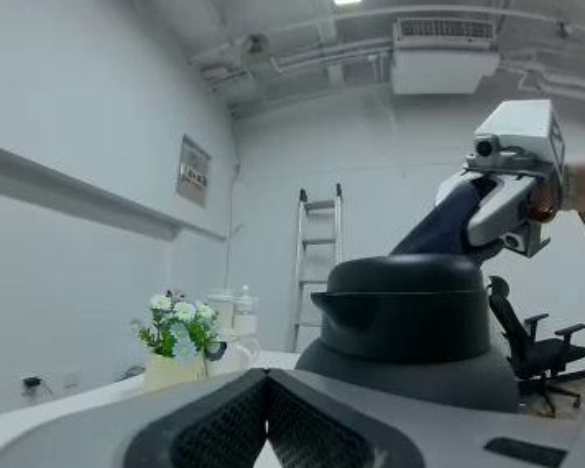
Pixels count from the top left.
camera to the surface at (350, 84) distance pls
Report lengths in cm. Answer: 267.0 cm.
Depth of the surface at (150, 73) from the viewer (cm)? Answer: 153.7 cm.
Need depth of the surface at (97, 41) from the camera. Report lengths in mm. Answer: 1052 mm.
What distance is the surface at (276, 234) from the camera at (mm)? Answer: 2536 mm.
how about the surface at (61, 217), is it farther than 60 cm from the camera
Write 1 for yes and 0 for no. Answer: 1
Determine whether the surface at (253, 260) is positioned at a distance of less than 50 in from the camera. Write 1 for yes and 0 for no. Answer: 0
